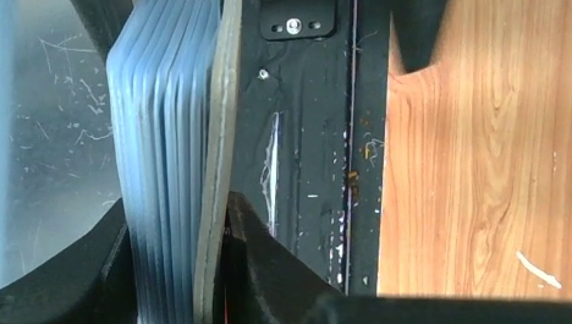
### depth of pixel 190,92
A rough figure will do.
It's about 8 centimetres away.

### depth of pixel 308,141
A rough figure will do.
It's about 47 centimetres away.

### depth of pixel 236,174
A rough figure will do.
It's about 49 centimetres away.

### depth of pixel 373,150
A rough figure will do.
It's about 45 centimetres away.

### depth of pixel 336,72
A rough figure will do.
It's about 46 centimetres away.

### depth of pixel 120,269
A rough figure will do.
It's about 9 centimetres away.

